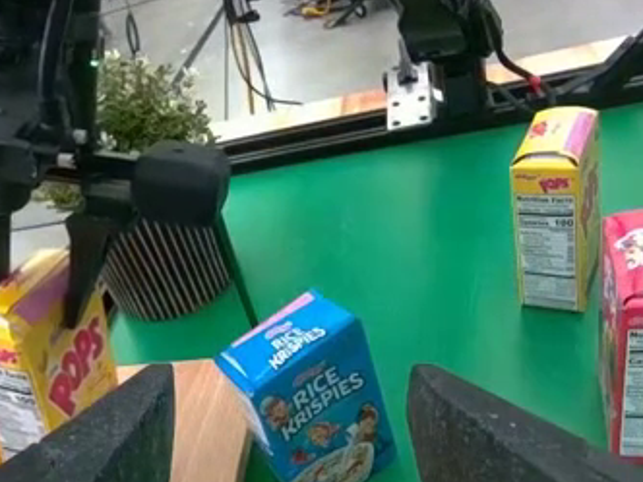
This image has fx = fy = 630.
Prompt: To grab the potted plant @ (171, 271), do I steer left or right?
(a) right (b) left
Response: b

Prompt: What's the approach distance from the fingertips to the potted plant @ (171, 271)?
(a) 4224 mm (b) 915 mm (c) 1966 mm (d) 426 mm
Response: d

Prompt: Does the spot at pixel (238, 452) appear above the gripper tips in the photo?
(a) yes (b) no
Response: b

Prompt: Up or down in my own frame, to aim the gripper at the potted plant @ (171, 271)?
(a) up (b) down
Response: b

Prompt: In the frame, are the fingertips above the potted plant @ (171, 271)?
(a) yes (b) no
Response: b

